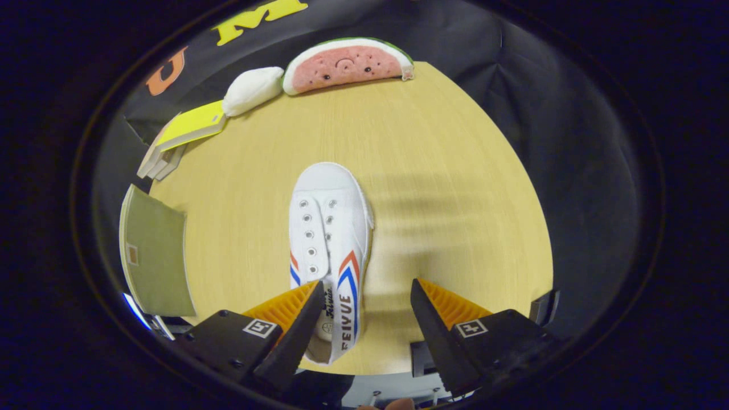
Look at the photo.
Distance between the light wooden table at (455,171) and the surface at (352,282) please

Approx. 0.185 meters.

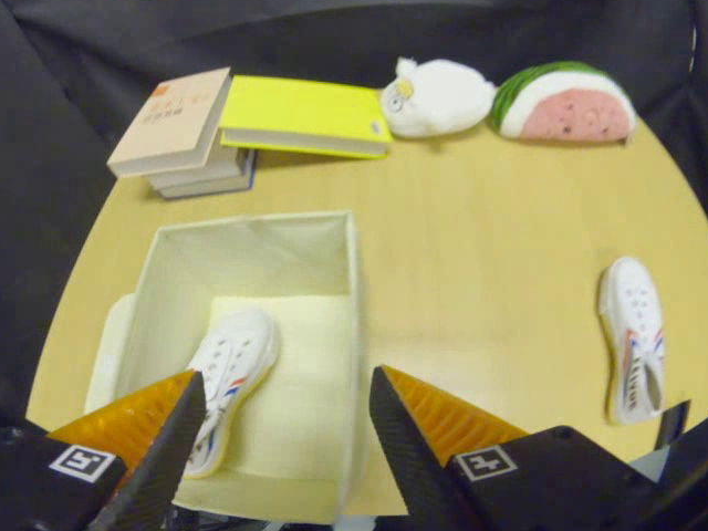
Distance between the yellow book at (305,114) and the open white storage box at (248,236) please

Approx. 0.287 meters.

